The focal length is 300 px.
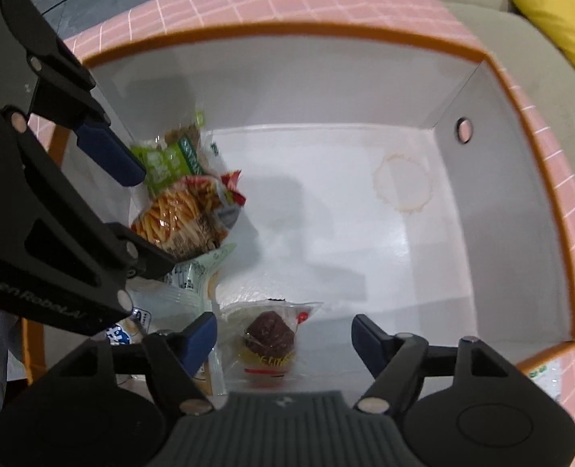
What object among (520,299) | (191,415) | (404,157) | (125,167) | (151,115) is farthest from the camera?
(404,157)

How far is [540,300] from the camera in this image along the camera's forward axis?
0.459ft

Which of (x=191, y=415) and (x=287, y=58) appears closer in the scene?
(x=191, y=415)

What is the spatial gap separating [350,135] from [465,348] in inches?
8.62

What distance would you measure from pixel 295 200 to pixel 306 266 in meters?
0.054

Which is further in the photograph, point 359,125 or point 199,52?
point 359,125

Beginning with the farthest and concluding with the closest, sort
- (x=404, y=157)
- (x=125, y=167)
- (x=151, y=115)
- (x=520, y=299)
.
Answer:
(x=404, y=157) → (x=151, y=115) → (x=520, y=299) → (x=125, y=167)

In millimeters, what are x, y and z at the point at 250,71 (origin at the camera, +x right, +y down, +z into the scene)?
(-25, -113, 188)

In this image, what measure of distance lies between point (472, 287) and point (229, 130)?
251 mm

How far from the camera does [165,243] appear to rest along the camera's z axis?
0.535 feet

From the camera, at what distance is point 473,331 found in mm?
212

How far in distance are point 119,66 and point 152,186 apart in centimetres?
9.2

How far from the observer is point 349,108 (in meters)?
0.237

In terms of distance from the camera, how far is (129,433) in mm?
42

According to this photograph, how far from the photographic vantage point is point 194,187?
173 millimetres

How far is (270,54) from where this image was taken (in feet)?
0.572

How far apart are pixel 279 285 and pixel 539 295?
0.187m

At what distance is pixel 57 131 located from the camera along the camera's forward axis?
13.1 centimetres

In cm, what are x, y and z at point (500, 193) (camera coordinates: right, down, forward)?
(15.7, -3.1, 18.1)

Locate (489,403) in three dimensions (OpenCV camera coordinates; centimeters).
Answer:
(4.5, 3.7, 4.8)

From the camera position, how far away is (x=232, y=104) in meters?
0.221

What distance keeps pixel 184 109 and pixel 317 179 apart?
0.404 feet
